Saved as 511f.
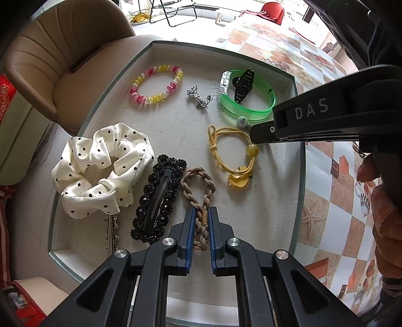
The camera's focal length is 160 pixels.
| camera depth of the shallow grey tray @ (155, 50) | 16.5 cm. |
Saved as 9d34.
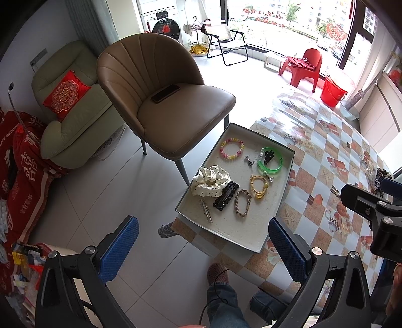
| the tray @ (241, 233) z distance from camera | 32.8 cm. |
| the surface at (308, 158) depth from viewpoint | 40.5 cm. |
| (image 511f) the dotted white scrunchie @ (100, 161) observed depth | 10.5 cm. |
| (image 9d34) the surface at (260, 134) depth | 40.7 cm. |
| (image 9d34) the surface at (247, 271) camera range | 28.9 cm. |
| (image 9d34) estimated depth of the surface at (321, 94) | 129.1 cm. |
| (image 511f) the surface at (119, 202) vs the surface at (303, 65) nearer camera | The surface at (119, 202). |
